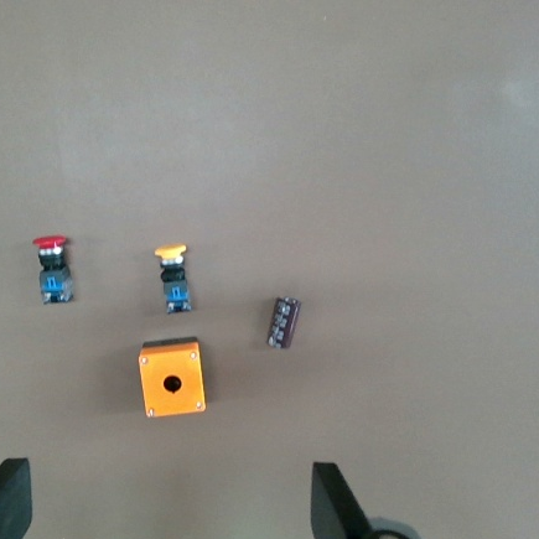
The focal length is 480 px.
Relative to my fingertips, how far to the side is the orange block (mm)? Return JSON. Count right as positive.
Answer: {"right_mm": -29}
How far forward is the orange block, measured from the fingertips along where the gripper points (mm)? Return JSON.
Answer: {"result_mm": 399}
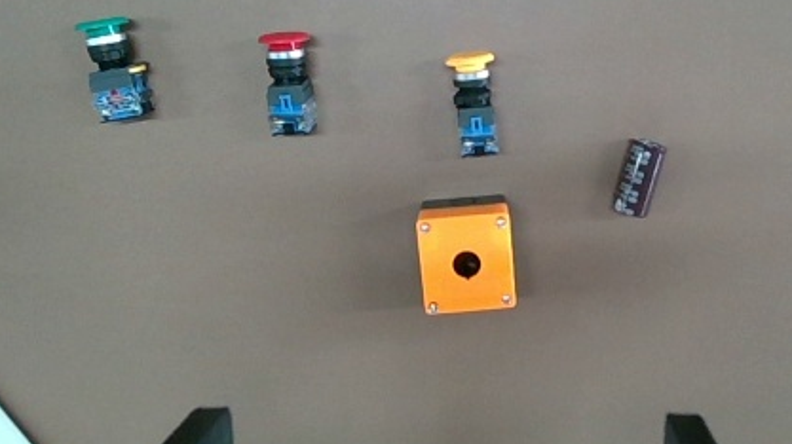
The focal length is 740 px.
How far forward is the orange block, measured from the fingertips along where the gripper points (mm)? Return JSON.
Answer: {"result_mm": 409}
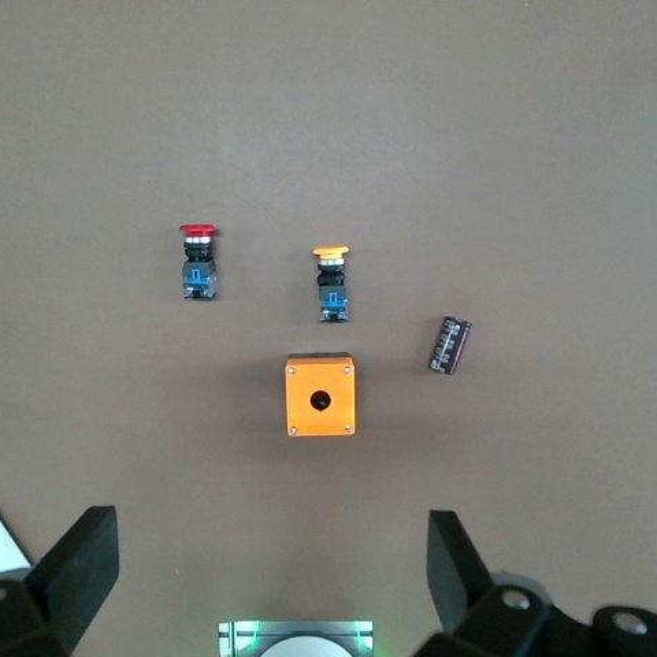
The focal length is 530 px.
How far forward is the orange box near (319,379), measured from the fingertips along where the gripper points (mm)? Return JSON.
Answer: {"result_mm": 388}
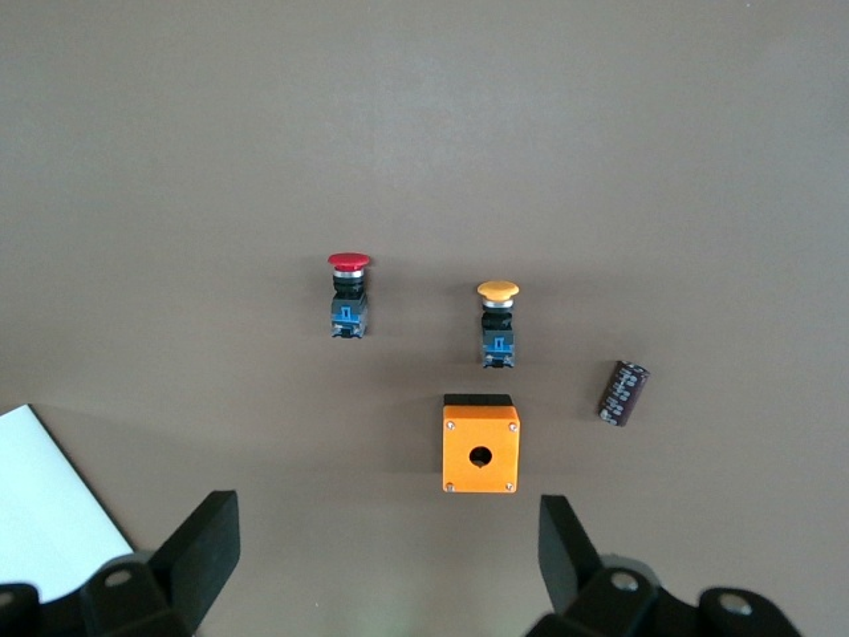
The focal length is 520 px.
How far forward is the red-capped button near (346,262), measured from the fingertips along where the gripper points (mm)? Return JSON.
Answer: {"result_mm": 322}
